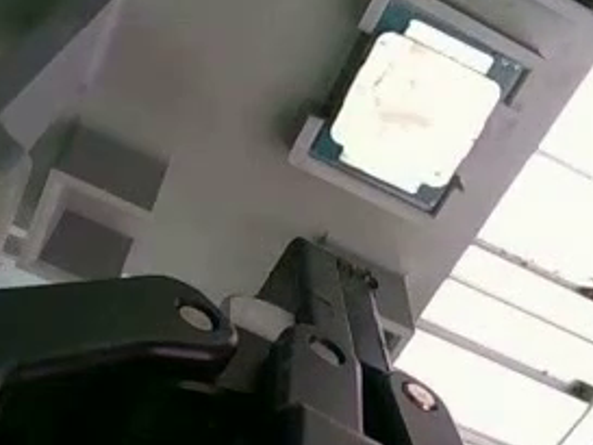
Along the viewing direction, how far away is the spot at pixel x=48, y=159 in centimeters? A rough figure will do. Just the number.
30
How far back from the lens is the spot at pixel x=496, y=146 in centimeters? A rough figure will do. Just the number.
30
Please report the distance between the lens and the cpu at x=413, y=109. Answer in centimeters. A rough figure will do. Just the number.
28
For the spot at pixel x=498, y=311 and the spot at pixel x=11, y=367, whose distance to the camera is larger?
spot at pixel x=498, y=311
